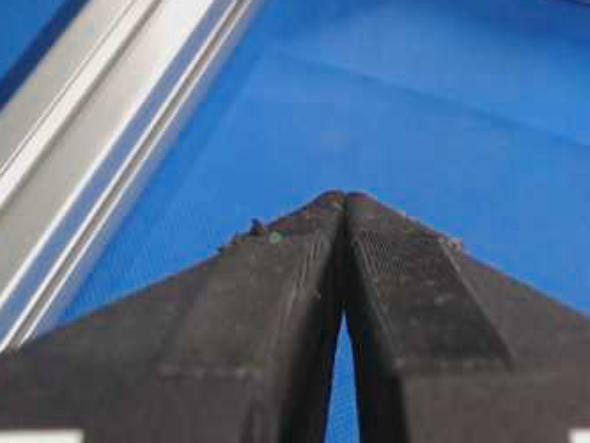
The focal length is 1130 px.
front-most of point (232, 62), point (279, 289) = point (279, 289)
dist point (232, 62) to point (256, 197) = 4.9 cm
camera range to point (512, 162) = 29.7 cm
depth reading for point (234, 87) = 31.1 cm
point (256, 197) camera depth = 28.7 cm
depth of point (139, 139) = 27.7 cm
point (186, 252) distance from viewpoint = 27.7 cm
